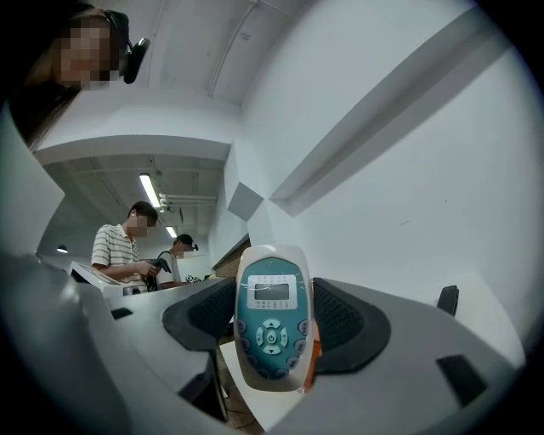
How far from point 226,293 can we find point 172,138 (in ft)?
4.35

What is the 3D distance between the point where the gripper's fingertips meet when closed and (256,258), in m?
0.02

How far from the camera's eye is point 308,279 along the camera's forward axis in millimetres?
87

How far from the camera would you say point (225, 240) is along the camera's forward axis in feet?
7.31

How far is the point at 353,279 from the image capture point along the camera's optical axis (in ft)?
1.75

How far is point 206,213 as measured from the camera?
3.75 metres

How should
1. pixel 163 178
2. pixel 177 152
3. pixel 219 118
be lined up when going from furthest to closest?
pixel 163 178 > pixel 219 118 > pixel 177 152

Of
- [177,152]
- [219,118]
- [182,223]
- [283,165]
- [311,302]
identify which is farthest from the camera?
[182,223]

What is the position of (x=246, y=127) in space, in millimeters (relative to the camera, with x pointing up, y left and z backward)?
(952, 282, -1210)

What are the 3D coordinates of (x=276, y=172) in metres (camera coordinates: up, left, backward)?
(0.274, -0.022, -0.786)

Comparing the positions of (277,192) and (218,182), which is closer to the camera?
(277,192)

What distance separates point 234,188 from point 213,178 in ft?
7.15

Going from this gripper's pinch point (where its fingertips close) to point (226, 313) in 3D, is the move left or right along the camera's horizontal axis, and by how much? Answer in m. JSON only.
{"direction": "left", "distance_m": 0.026}

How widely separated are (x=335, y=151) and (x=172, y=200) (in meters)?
3.19

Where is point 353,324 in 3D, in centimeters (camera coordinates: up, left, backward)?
(-5.2, -3.8, -4.5)

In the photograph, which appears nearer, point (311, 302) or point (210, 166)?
point (311, 302)

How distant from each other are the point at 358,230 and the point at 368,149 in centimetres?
37.2

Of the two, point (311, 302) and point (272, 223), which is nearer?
point (311, 302)

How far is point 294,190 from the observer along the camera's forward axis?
86.1cm

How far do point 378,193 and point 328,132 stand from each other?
13.03 inches

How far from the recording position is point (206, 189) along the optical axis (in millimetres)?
2924

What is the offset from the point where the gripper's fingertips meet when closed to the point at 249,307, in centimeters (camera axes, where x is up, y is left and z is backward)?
(-1.0, 0.9, 2.9)

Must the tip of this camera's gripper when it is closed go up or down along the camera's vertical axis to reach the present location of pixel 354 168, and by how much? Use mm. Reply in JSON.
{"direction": "up", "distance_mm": 279}

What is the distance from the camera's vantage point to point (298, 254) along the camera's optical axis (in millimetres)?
97

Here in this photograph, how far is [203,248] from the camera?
15.969ft

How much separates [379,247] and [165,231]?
5919 mm

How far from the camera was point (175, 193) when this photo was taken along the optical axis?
2.76 m
